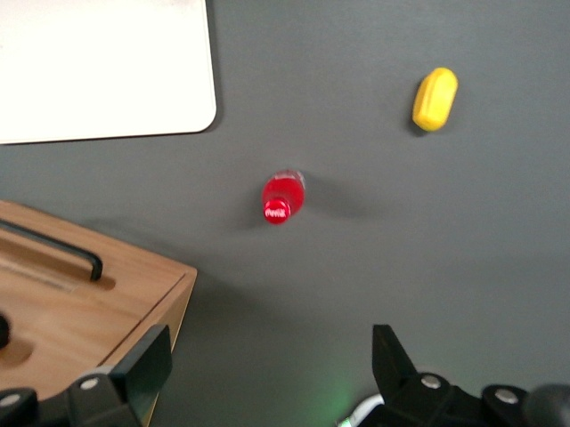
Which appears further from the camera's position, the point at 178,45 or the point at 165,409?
the point at 165,409

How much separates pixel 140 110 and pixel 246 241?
0.253 meters

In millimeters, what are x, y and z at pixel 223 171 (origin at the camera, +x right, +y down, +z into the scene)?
(-100, -65, 525)

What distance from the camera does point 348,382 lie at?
0.611 m

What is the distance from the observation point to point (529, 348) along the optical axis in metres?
0.582

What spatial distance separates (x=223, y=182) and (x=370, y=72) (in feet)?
0.881

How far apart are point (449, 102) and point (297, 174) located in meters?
0.222

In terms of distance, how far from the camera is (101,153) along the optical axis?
526 mm

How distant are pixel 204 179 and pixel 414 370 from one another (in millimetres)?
467

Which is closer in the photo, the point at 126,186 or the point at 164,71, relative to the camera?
the point at 164,71

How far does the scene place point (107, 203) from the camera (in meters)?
0.545

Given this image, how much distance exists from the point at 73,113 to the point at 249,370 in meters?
0.511

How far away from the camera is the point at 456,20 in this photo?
46.4 centimetres

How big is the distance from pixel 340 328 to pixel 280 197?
1.063 feet

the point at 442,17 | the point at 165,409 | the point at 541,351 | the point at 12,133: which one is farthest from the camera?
the point at 165,409

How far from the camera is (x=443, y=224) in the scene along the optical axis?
53.3cm

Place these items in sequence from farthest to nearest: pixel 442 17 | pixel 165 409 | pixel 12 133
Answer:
pixel 165 409 → pixel 12 133 → pixel 442 17

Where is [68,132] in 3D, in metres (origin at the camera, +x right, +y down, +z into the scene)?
(-0.336, -0.123, 0.517)

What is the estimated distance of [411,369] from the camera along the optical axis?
0.106 metres

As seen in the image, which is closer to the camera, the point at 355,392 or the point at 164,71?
the point at 164,71

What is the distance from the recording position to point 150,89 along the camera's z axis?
1.631 feet

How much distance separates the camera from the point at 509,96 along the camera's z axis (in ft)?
1.590

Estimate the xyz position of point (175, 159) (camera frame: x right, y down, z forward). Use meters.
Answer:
(-0.173, -0.083, 0.524)
